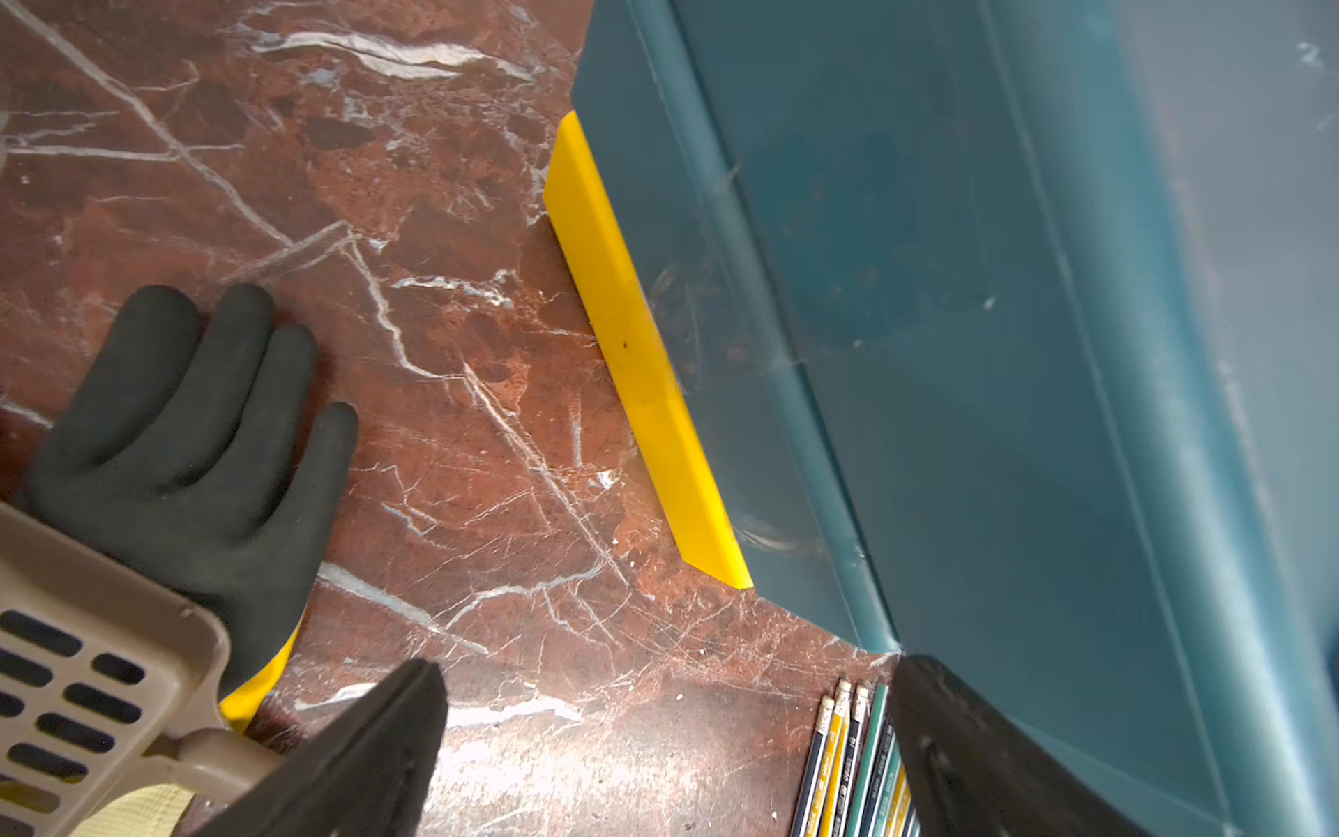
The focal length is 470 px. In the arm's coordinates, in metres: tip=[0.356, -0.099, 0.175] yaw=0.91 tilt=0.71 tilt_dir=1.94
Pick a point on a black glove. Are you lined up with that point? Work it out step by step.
Black glove: at (155, 475)
Where the gripper would land if it went straight down: (541, 558)
Offset right in the image ≈ -0.143 m
Offset up in the image ≈ 0.040 m
Image right, in the arm's axes = (cos(yaw), sin(yaw)) = (cos(0.91), sin(0.91)) = (0.614, 0.790)
Image up, in the arm's axes = (-sin(yaw), cos(yaw)) = (-0.790, 0.614)
Move = offset right · image right + offset up · image up = -0.143 · (0.614, 0.790) + 0.040 · (-0.790, 0.614) = (-0.119, -0.088) m
New position = tip + move = (0.356, -0.099) + (-0.119, -0.088) = (0.237, -0.187) m
Distance to move = √((-0.119)² + (-0.088)²) = 0.148 m
Lined up (within 0.02 m)? 0.148 ≥ 0.02, so no
